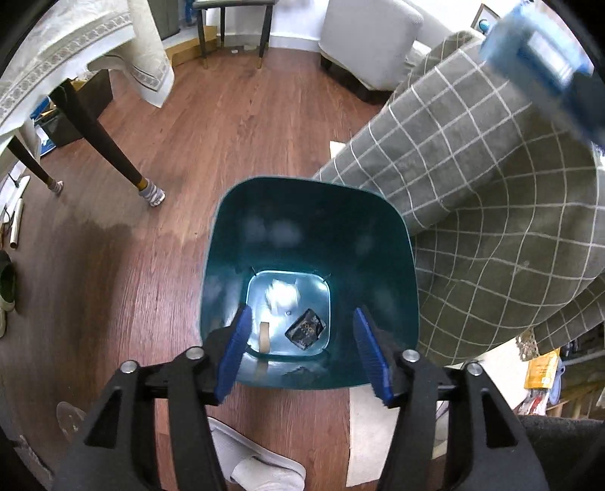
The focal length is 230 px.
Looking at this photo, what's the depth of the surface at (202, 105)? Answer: approximately 72.9 cm
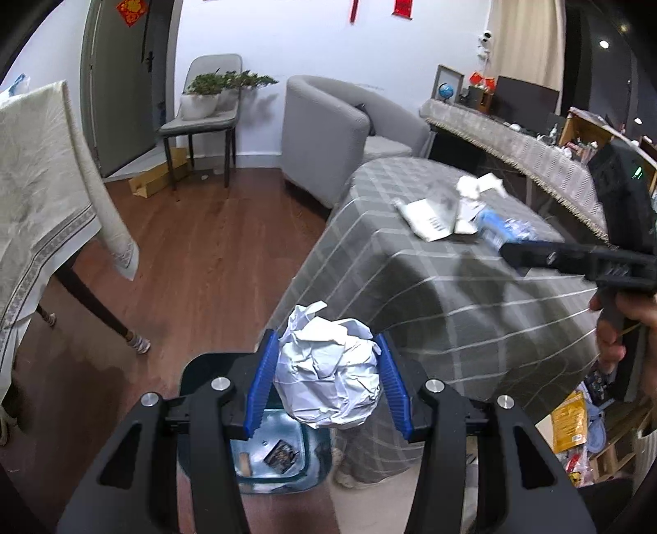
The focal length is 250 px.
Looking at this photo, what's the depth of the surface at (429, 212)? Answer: approximately 26.9 cm
